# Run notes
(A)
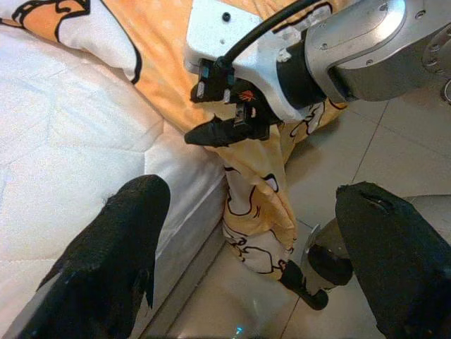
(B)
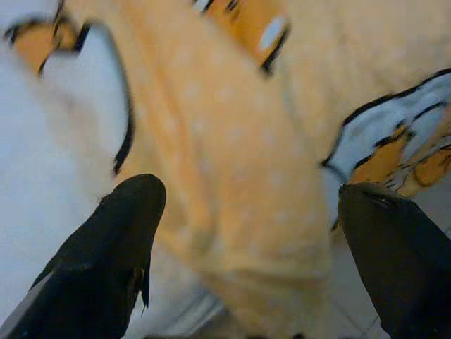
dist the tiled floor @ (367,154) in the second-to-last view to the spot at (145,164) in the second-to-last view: 93.4 cm
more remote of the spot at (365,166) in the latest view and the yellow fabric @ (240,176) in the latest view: the spot at (365,166) in the latest view
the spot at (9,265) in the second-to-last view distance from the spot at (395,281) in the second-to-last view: 27.2 cm
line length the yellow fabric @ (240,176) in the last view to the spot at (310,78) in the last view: 13.1 cm
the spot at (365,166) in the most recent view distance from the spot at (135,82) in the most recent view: 24.9 cm
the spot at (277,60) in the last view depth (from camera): 25.9 cm
